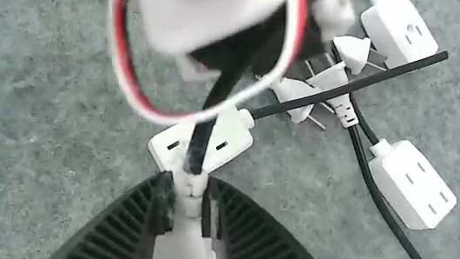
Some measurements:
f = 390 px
From end to end, how long is the plug at (406, 179) (cm)? Just the number.
Answer:
5.7
Does the plug at (406, 179) surpass 7 centimeters in width?
Answer:
No
How far is it from the plug at (406, 179) over to the outlet at (231, 138) (cm)? Just the number.
Answer:
11.3
